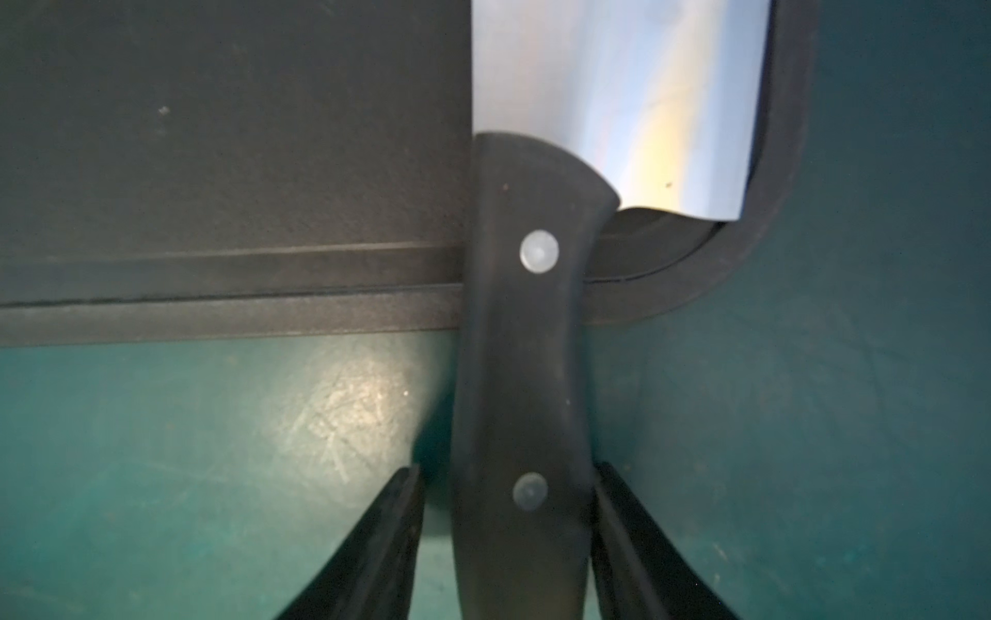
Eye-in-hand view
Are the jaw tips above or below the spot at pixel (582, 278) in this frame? below
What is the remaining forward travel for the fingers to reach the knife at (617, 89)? about 1.9 cm
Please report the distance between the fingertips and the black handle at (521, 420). about 3.5 cm
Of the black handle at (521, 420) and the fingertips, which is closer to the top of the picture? the black handle at (521, 420)
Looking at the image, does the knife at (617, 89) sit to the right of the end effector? yes
